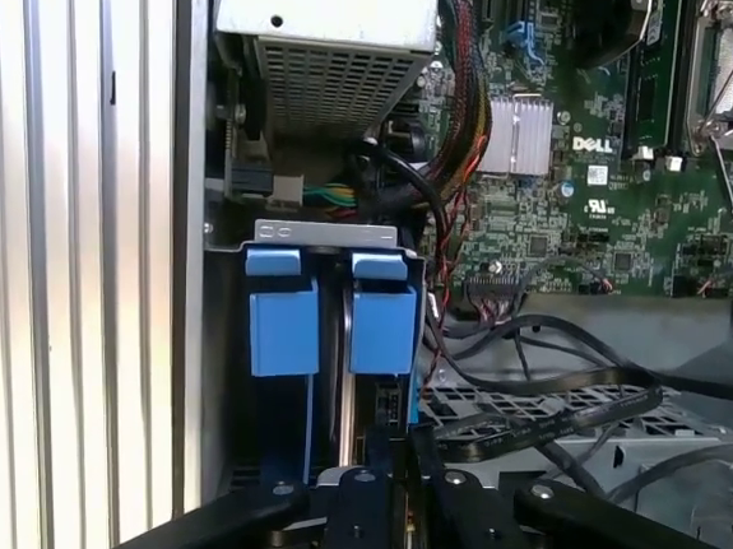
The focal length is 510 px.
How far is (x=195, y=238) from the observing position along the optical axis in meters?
0.14

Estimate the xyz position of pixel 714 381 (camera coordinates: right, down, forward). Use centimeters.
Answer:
(18.6, 5.7, 27.0)

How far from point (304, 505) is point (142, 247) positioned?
0.767ft

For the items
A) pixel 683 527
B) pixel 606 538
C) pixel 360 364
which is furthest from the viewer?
pixel 683 527

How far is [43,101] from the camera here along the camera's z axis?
10.89 inches

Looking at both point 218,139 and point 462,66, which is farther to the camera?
point 462,66

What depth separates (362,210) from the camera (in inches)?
9.27

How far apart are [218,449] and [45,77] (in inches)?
8.98

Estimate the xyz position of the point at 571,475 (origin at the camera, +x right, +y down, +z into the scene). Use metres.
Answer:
(0.097, 0.096, 0.237)

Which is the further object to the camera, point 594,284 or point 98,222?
point 594,284

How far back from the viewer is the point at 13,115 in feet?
0.90

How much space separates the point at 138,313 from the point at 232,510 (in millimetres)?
228

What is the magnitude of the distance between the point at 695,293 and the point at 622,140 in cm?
10.9

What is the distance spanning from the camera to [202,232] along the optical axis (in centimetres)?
13.9

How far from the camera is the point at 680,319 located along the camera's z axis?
34.6 cm

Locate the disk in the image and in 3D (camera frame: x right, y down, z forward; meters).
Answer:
(346, 410), at (-0.007, 0.045, 0.167)

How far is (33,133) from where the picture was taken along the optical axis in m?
0.28

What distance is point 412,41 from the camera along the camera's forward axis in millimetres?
147
